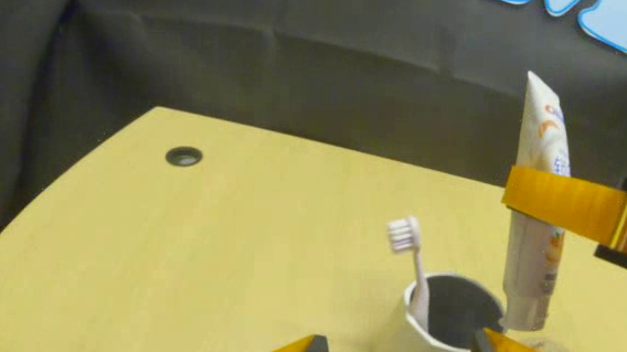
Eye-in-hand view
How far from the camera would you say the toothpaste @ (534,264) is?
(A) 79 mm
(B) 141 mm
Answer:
B
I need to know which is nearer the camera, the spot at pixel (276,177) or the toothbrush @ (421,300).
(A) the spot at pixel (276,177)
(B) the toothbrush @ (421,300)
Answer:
B
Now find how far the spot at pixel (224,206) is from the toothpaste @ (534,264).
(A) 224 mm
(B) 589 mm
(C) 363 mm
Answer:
C
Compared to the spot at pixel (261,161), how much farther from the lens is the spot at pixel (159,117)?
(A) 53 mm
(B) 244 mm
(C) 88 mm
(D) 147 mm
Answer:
C
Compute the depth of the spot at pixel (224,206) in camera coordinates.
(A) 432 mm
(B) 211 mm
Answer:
A
